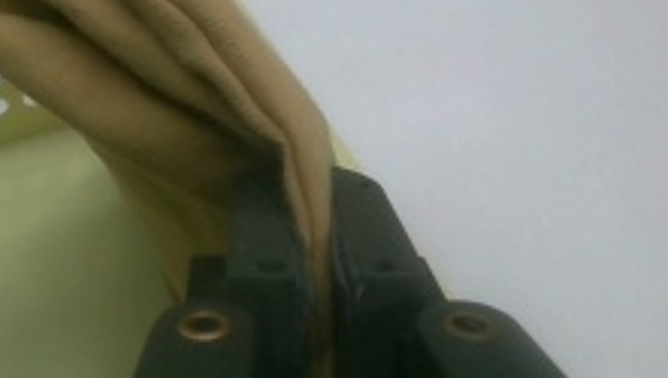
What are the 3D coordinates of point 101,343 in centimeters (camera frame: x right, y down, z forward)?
(-8.2, 5.4, 22.1)

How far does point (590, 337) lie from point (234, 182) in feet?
0.69

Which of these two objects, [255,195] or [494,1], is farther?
[494,1]

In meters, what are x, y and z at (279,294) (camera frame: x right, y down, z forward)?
(-0.007, 0.013, 0.079)

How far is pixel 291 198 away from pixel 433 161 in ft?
0.71

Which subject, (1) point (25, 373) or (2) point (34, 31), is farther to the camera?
(1) point (25, 373)

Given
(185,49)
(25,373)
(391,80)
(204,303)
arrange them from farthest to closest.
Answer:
(391,80), (25,373), (185,49), (204,303)

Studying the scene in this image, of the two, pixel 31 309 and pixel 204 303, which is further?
pixel 31 309

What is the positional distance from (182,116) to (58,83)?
22mm

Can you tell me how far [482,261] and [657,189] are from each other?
10.4 centimetres

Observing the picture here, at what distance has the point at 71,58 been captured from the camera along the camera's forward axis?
10.7 centimetres

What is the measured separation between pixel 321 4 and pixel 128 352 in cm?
21.2

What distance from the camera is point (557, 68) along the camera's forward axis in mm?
362

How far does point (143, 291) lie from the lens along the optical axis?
0.23 m

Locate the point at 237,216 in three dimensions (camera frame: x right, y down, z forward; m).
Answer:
(-0.014, 0.004, 0.093)

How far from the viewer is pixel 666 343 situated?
0.921 ft

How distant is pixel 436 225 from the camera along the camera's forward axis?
0.29 meters

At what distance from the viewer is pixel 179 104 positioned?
4.36 inches

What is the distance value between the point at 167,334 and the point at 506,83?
30.5 cm

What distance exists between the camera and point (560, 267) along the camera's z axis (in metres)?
0.29

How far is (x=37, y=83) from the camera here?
0.11 meters

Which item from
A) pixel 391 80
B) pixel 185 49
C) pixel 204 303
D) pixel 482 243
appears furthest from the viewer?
pixel 391 80

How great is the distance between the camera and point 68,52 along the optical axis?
107 mm
